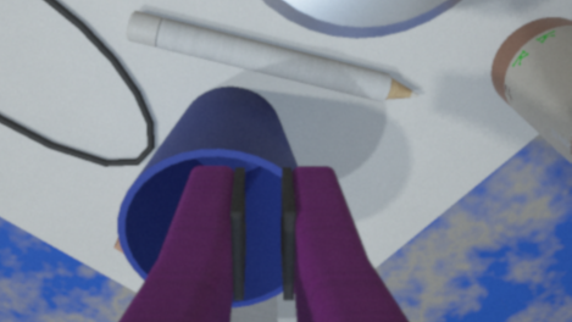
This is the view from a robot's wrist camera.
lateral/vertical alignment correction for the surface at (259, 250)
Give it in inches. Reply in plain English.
0.1 inches left and 3.3 inches down to line up with the surface at (259, 250).

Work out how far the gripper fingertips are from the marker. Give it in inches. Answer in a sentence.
The marker is 4.9 inches away.

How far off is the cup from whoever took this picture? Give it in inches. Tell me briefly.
About 7.1 inches from the camera.

